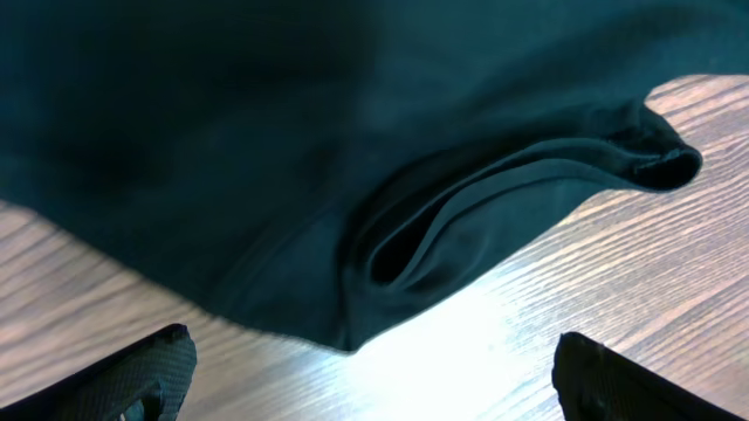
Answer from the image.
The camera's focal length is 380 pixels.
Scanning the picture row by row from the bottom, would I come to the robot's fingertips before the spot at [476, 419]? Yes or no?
No

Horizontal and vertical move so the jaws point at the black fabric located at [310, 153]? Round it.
2 cm to the left, then 3 cm up

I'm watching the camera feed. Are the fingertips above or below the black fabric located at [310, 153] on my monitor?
Below

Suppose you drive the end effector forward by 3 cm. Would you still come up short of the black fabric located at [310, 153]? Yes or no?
Yes

